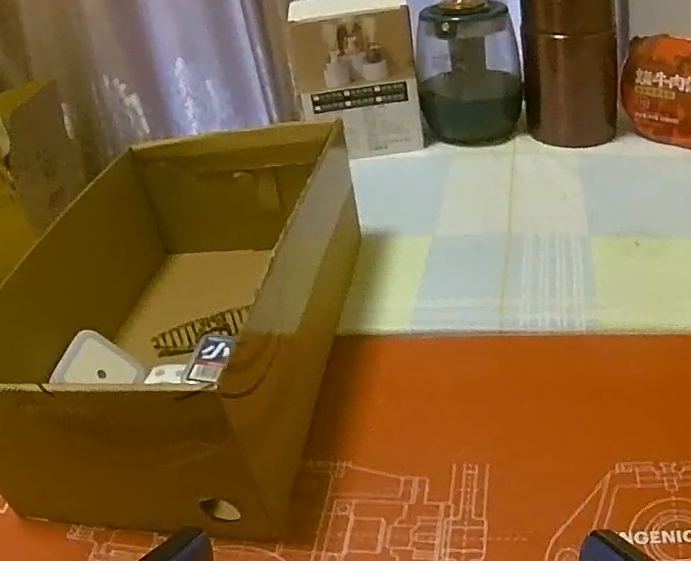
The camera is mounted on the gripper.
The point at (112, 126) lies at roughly 1.89 metres from the camera.
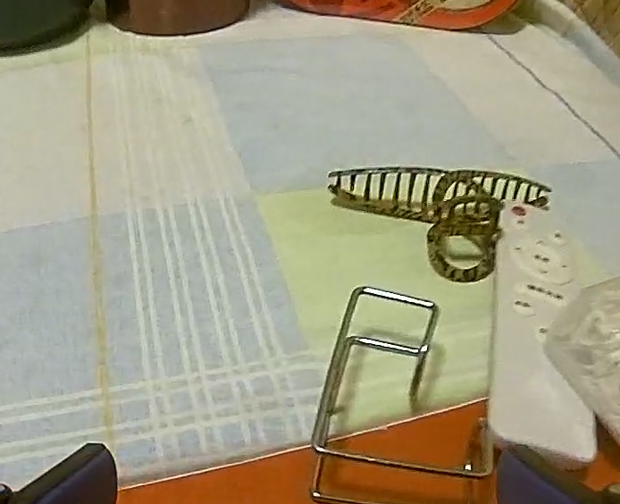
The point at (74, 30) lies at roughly 0.45 metres from the camera.
